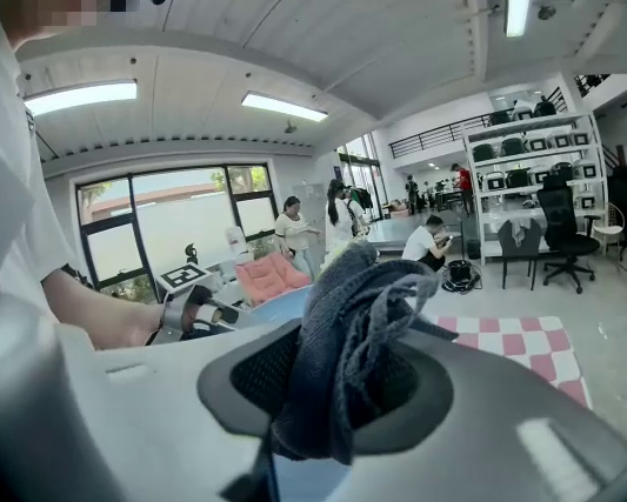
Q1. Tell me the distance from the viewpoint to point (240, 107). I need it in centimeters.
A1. approximately 198.0 cm

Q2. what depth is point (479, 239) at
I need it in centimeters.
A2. approximately 211.8 cm

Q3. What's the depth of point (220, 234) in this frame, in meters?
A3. approximately 3.179 m

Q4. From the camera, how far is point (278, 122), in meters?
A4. approximately 2.671 m

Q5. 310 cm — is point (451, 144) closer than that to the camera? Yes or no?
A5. no

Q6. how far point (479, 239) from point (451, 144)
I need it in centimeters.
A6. approximately 557.8 cm

